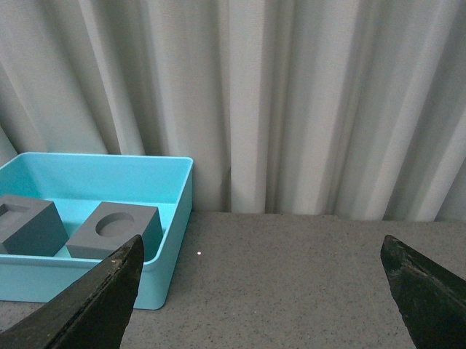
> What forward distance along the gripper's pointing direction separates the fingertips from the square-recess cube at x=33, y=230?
235 mm
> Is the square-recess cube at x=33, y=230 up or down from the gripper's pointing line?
down
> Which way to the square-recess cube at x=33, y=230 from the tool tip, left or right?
left
